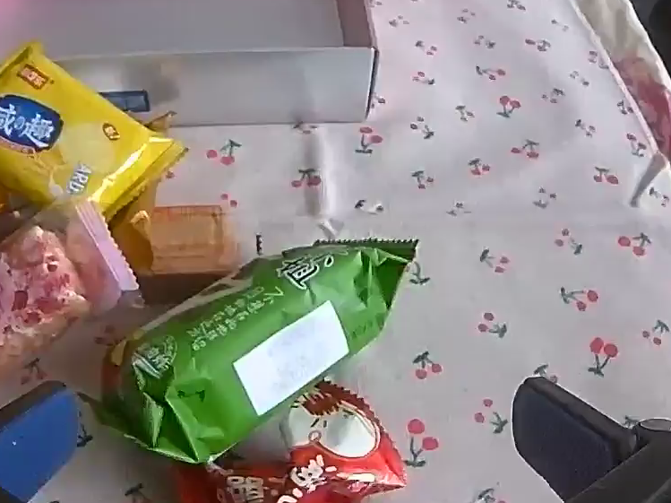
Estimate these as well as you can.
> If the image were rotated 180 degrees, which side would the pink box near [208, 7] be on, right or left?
right
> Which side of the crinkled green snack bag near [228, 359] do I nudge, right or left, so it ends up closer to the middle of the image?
left
